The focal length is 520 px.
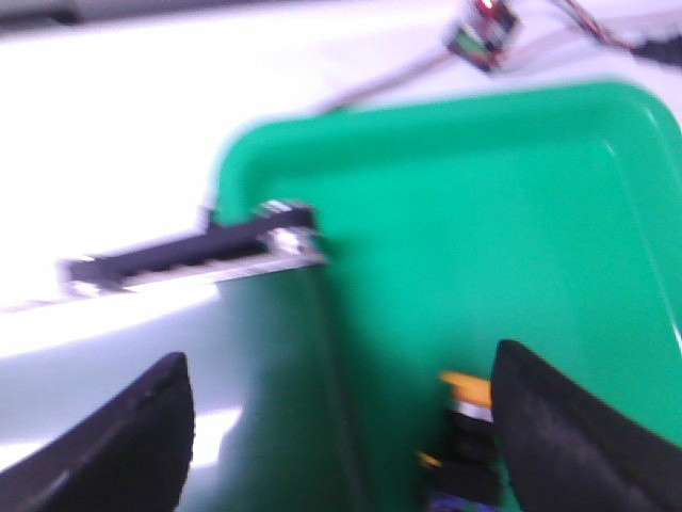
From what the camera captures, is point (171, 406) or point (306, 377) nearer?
point (171, 406)

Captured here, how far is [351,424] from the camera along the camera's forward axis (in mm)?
204

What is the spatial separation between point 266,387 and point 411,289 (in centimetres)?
11.0

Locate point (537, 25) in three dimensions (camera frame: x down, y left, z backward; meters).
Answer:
(-0.138, -0.126, -0.335)

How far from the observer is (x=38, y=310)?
7.79 inches

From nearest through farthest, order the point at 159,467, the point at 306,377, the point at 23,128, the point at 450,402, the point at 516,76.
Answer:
1. the point at 159,467
2. the point at 306,377
3. the point at 450,402
4. the point at 23,128
5. the point at 516,76

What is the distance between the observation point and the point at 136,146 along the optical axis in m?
0.294

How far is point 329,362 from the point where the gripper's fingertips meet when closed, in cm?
9.2

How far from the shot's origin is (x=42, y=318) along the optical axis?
0.647ft

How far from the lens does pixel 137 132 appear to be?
296mm

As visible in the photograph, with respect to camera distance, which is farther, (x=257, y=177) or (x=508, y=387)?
(x=257, y=177)

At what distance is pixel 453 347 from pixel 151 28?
0.830 feet

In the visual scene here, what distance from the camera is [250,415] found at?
195mm

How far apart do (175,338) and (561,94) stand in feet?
0.767

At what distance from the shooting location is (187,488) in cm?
18.7

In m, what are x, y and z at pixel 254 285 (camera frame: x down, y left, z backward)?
(0.017, 0.033, -0.208)

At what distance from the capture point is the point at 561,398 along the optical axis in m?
0.087

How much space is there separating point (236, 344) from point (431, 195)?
0.147m

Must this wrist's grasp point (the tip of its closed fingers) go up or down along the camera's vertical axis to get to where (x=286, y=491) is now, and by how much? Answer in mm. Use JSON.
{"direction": "down", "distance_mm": 57}

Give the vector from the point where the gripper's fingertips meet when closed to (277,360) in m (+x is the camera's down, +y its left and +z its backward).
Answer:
(0.013, 0.026, -0.085)

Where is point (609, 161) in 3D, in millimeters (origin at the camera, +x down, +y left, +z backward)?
(-49, -161, -314)

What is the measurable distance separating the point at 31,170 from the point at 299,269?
17.2cm

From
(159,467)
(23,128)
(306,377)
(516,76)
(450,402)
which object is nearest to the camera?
(159,467)

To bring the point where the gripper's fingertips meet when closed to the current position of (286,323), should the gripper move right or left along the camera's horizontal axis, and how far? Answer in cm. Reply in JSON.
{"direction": "left", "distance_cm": 2.3}

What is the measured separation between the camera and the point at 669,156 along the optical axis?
0.950 feet

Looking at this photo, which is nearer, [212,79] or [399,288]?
[399,288]

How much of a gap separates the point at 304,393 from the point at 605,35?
301 millimetres
